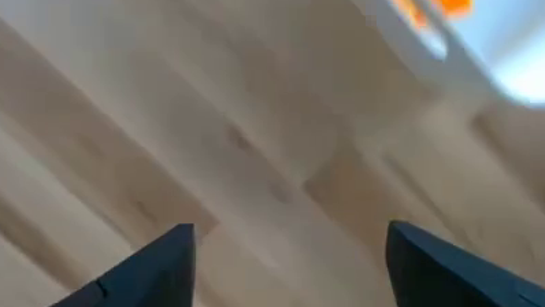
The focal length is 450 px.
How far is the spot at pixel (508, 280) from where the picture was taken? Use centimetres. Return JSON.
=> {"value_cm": 7.5}
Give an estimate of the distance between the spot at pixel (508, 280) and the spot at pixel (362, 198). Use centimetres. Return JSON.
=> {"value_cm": 18.7}
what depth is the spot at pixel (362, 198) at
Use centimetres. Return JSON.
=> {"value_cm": 26.1}
